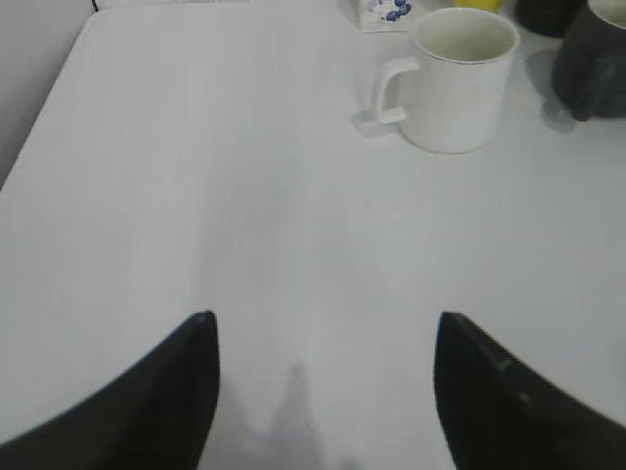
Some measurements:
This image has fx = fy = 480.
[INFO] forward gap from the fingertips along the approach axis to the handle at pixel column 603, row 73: 30.5 cm
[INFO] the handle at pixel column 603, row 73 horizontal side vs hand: right
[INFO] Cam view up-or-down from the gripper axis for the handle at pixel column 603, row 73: up
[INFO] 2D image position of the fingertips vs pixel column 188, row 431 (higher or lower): higher
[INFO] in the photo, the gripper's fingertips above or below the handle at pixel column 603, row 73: below
